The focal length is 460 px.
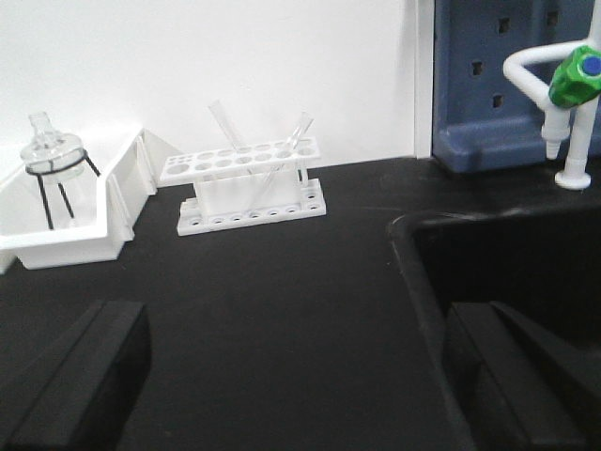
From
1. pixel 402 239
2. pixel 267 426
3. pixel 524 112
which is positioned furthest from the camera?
pixel 524 112

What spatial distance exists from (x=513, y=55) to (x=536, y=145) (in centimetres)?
17.0

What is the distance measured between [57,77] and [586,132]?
0.75 m

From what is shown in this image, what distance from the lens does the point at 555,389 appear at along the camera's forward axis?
0.09 m

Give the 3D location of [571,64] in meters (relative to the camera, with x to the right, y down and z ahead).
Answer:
(0.223, -0.119, 0.387)

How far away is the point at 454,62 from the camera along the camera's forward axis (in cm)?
69.3

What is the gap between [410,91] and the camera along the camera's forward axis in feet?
2.44

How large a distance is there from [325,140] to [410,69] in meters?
0.17

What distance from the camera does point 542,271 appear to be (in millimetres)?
656

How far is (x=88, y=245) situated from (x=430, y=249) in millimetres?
458

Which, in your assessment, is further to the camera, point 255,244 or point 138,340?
point 255,244

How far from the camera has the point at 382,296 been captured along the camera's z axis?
0.52 meters

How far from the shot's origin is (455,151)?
0.69 metres

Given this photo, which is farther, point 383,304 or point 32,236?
point 32,236

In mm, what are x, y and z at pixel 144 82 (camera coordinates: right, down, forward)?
(-240, -195, 725)

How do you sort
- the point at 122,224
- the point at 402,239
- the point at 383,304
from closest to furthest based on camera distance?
the point at 383,304 < the point at 402,239 < the point at 122,224

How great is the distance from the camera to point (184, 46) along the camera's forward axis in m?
0.70

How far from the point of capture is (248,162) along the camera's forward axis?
641 millimetres

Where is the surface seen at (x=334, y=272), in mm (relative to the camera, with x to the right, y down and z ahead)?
(43, 77, 563)

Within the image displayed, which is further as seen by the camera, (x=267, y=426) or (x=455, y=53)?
(x=455, y=53)

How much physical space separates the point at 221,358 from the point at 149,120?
0.44 meters

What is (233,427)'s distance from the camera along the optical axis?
0.41m

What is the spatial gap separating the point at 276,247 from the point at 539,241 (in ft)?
1.16
